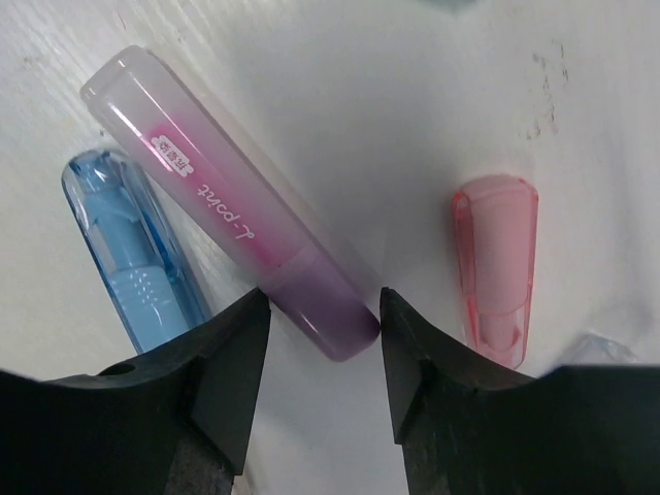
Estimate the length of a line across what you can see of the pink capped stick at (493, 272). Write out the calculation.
Physical size: about 2.6 cm
Edge pixels: (459, 272), (533, 272)
Size in the image = 533 - 459 = 74 px
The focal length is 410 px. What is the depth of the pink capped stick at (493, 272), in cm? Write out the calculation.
Distance from the camera = focal length * physical size / size in the image = 410 * 2.6 / 74 = 14.4 cm
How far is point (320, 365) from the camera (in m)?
0.169
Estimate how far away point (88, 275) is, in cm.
14.1
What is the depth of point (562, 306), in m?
0.165
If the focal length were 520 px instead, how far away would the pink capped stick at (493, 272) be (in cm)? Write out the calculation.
Distance from the camera = focal length * physical size / size in the image = 520 * 2.6 / 74 = 18.3 cm
